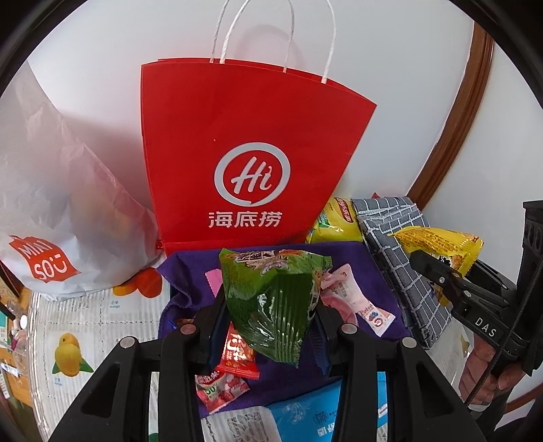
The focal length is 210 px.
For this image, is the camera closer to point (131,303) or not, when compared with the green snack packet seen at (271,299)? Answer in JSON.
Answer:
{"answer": false}
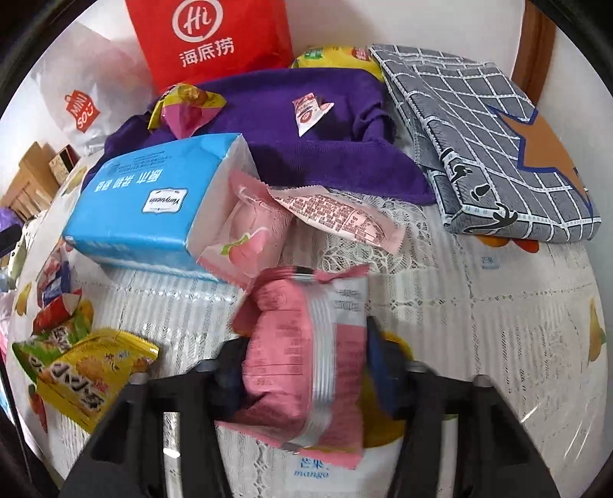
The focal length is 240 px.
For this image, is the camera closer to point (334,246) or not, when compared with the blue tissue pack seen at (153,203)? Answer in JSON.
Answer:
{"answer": false}
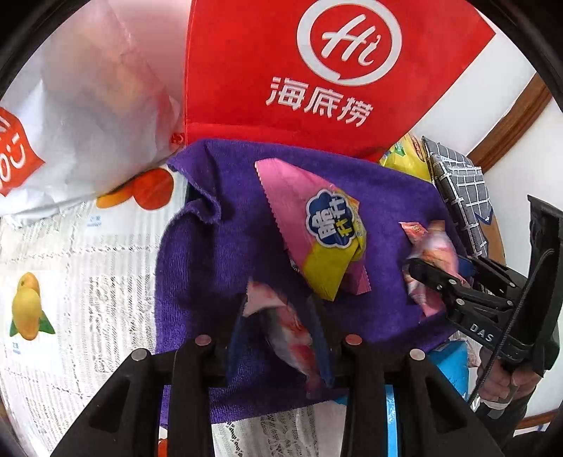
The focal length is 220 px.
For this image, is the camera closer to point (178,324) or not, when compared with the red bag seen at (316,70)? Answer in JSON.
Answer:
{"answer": true}
